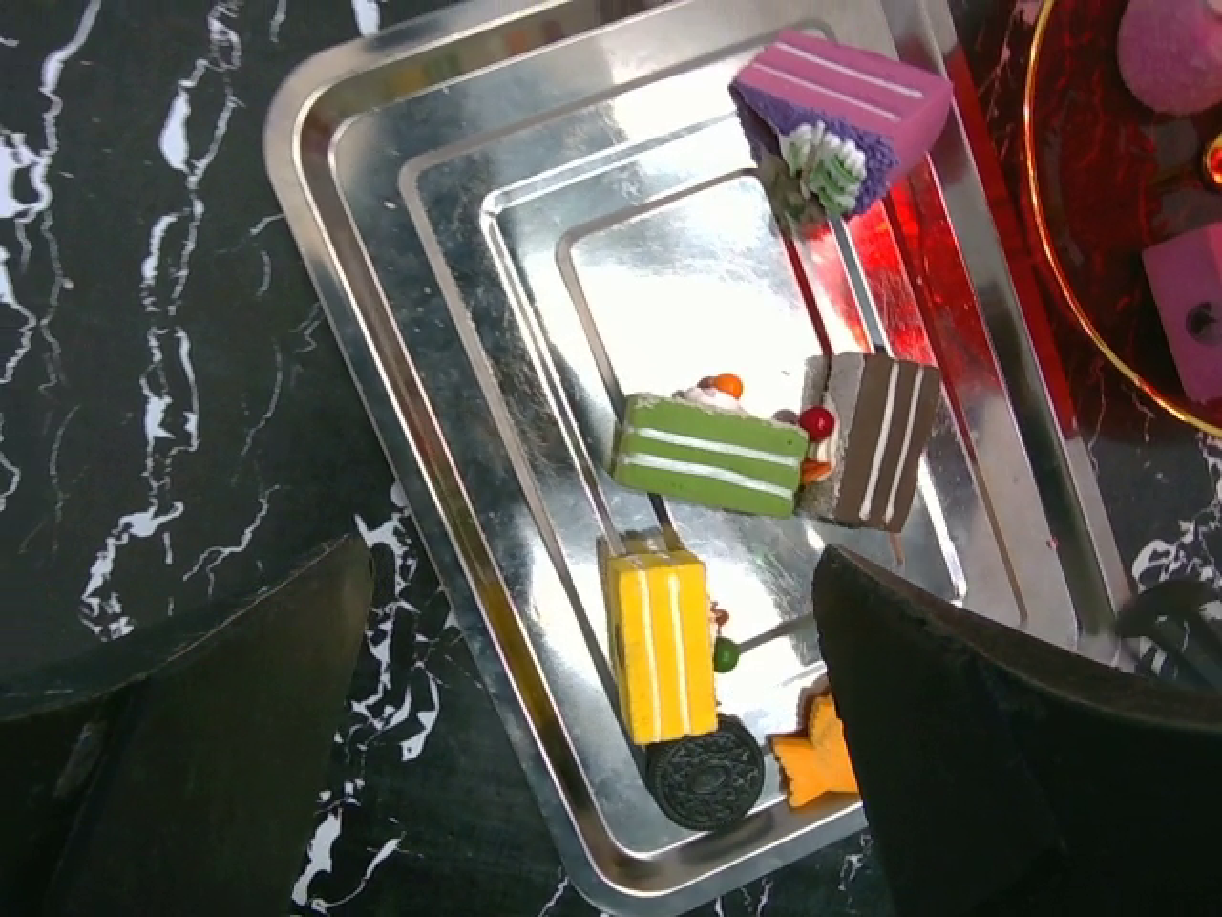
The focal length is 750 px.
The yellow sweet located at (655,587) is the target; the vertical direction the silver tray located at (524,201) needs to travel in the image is down.
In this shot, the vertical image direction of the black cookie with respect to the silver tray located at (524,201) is down.
